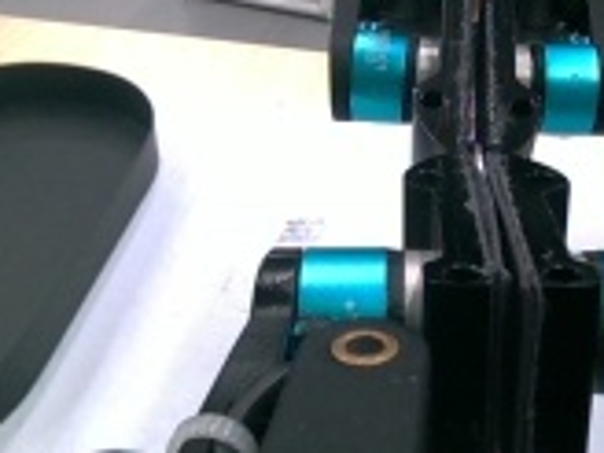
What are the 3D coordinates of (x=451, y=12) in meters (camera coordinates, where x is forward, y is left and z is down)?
(0.152, -0.029, -0.042)

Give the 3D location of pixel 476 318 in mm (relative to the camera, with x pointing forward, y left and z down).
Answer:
(80, -18, 9)

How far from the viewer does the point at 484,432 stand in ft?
0.270

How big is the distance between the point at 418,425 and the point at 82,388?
33.0 cm

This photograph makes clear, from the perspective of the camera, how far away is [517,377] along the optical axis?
0.081 meters

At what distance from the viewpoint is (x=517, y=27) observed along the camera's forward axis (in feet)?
0.503

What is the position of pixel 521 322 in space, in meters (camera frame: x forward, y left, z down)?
(0.080, -0.022, 0.010)

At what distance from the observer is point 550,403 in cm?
8.1

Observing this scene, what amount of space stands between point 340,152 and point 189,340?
0.181 m

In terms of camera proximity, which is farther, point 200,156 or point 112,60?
point 112,60

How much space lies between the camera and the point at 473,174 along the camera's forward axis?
110 mm

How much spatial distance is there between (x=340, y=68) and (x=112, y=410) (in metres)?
0.254

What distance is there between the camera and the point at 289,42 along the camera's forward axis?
198.5 centimetres

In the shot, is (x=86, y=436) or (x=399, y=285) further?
(x=86, y=436)

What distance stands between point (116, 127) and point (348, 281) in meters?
0.456

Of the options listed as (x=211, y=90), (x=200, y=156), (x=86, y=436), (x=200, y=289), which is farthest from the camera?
(x=211, y=90)

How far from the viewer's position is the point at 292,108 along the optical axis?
0.559m

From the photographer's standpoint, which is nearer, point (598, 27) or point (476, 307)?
point (476, 307)

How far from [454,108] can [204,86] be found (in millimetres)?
475

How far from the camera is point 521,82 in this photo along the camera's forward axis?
0.146m

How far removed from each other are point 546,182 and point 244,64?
0.543 meters

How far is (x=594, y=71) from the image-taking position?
14.5 centimetres

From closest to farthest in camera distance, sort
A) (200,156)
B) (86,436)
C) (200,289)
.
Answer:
(86,436) → (200,289) → (200,156)
